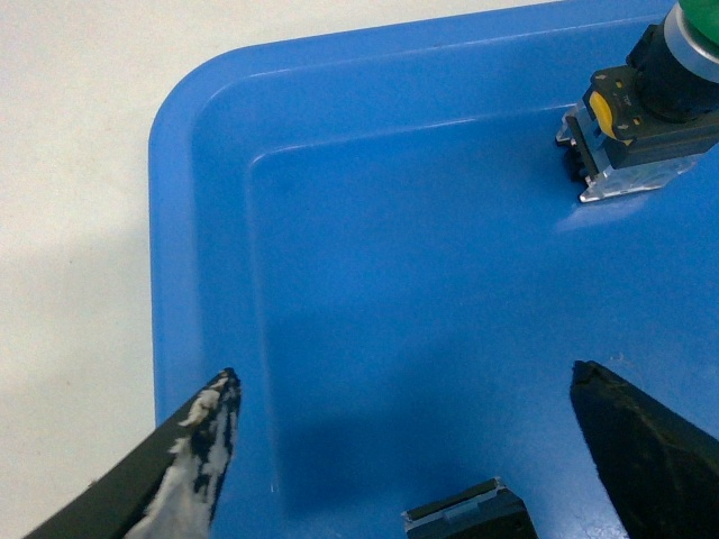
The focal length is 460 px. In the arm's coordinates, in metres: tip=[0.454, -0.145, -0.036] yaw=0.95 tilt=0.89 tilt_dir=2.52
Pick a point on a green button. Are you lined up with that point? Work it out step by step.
Green button: pixel (656, 84)
Spot straight below the gripper: (401, 405)
Gap right in the image ≈ 0.071 m
Gap up in the image ≈ 0.079 m
Image right, in the arm's axes = (cos(yaw), sin(yaw)) = (cos(0.95), sin(0.95)) = (0.582, 0.813)
Image up, in the arm's axes = (-sin(yaw), cos(yaw)) = (-0.813, 0.582)
Move = gap right × image right + gap up × image up = 0.071 × (0.582, 0.813) + 0.079 × (-0.813, 0.582) = (-0.023, 0.104) m
Target = tip + move = (0.454, -0.145) + (-0.023, 0.104) = (0.431, -0.041) m
Length of the move = √((-0.023)² + 0.104²) = 0.107 m
Lined up (within 0.02 m)? 0.107 ≥ 0.02, so no
